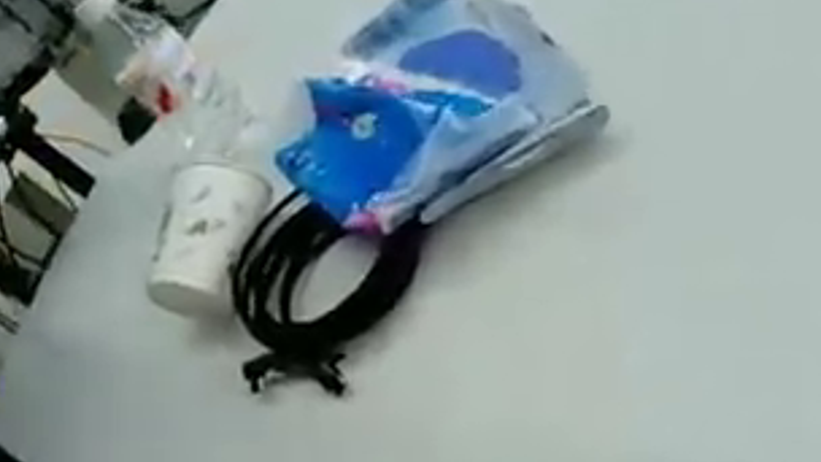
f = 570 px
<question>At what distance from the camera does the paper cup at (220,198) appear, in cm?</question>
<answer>32.7 cm</answer>
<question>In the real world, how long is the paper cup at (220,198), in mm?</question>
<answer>91 mm</answer>
